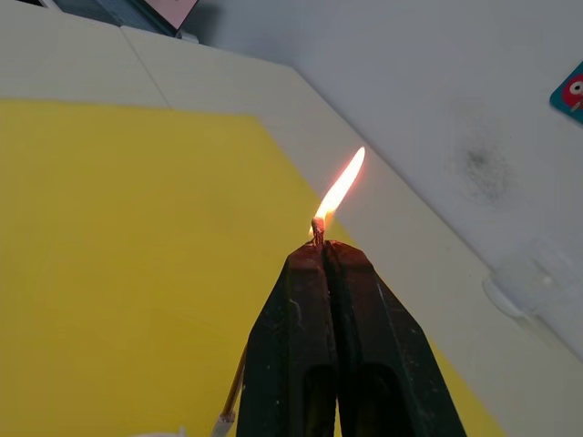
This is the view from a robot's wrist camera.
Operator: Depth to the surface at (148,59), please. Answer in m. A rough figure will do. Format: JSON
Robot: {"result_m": 0.50}
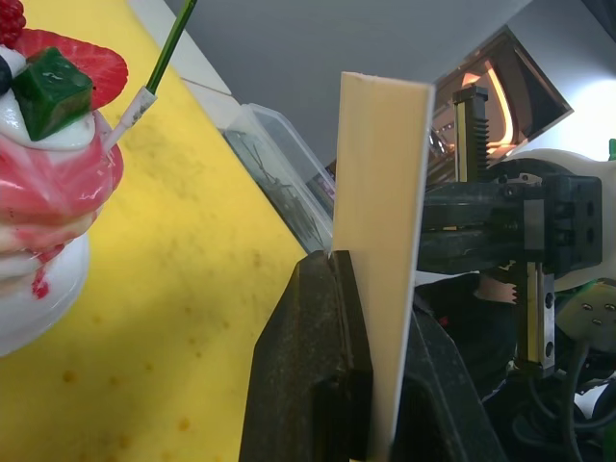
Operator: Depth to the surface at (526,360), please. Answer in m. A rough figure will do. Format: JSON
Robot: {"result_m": 0.15}
